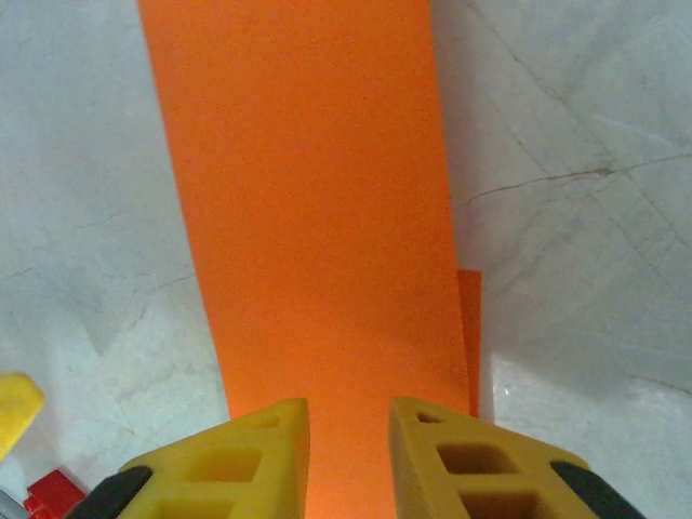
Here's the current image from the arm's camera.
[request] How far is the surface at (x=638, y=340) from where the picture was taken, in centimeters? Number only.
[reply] 8.8
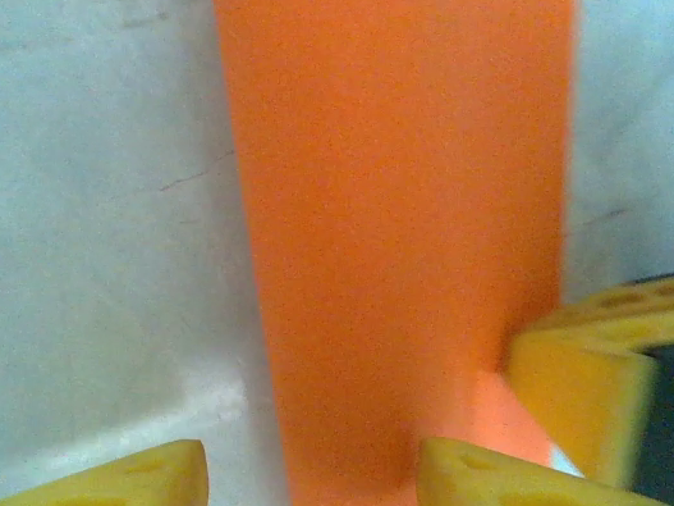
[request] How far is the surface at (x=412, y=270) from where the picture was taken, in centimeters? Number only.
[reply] 10.8
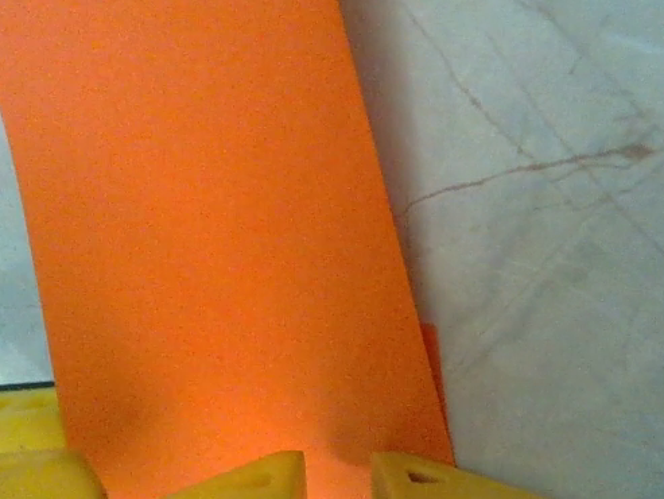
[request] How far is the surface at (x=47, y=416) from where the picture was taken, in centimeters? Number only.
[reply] 12.9
